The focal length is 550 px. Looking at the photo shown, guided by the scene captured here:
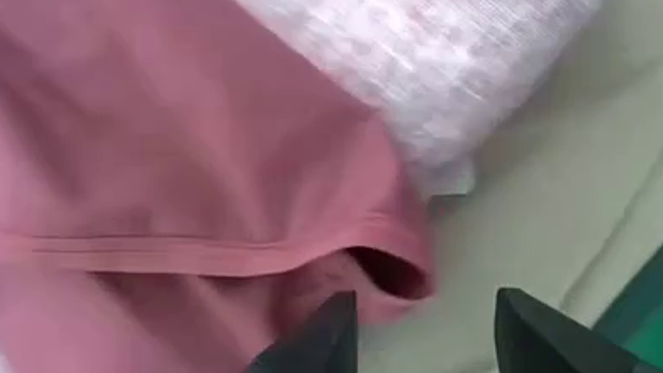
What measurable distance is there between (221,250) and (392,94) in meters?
0.06

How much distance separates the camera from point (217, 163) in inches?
5.25

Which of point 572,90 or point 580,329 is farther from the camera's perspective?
point 572,90

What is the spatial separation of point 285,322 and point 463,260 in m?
0.06

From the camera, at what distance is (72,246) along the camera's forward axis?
0.449 feet

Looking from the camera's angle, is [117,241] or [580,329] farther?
[117,241]

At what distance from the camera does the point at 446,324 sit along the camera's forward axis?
0.16 metres

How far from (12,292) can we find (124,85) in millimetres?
64

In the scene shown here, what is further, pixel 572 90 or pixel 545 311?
pixel 572 90

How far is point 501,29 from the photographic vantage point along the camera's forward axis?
11.9cm

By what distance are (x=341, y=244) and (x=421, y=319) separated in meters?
0.06

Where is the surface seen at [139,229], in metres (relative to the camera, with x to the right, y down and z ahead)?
(-0.046, 0.011, 0.138)

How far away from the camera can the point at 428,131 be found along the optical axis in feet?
0.42

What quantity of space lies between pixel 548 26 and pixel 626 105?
51 millimetres

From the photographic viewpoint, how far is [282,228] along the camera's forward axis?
134 millimetres

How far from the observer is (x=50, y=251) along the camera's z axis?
5.39 inches

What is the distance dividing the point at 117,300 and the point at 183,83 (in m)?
0.06

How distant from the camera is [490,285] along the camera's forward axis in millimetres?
159

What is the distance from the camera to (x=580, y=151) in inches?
6.02

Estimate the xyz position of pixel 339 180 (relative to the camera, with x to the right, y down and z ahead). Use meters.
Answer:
(0.002, -0.001, 0.130)

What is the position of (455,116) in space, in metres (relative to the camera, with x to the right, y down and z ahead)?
(0.029, -0.016, 0.127)
